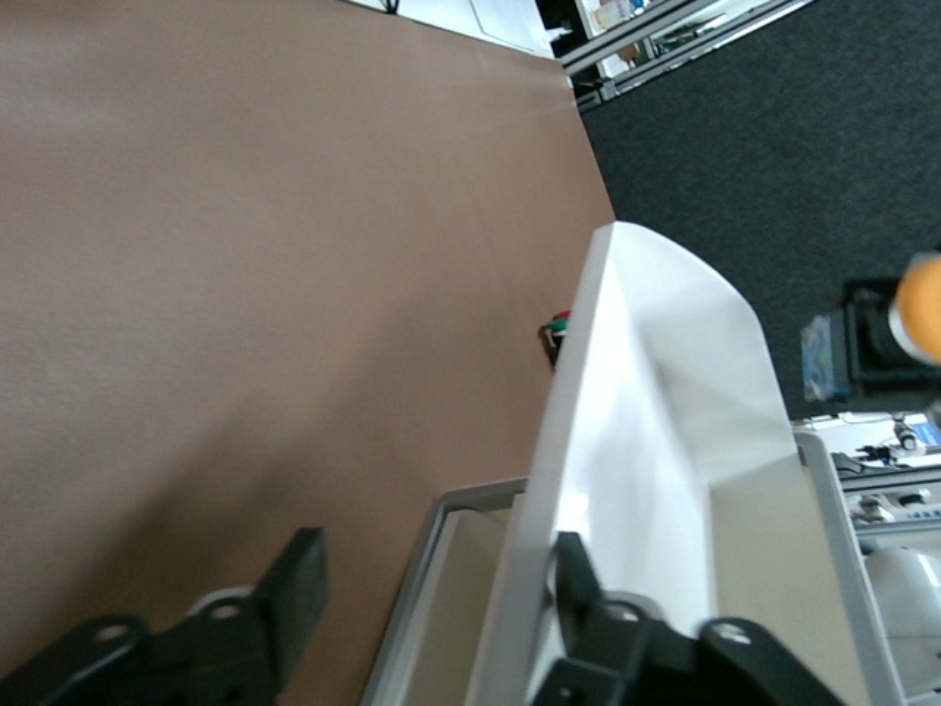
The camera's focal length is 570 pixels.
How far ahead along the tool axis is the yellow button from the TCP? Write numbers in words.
Eleven centimetres
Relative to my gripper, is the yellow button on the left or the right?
Right
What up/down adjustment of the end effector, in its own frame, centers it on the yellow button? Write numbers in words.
Nine centimetres up
